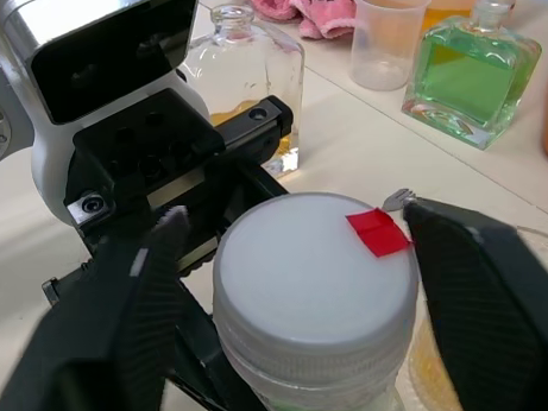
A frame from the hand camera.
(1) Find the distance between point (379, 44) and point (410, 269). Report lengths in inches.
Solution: Roughly 16.3 inches.
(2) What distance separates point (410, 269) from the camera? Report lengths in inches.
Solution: Point (410, 269) sits about 3.8 inches away.
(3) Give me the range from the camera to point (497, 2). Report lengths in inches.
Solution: Point (497, 2) sits about 14.8 inches away.
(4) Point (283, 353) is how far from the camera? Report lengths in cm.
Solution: Point (283, 353) sits about 8.9 centimeters away.
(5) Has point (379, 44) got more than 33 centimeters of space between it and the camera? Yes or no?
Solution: yes
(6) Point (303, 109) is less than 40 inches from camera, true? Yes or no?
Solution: yes
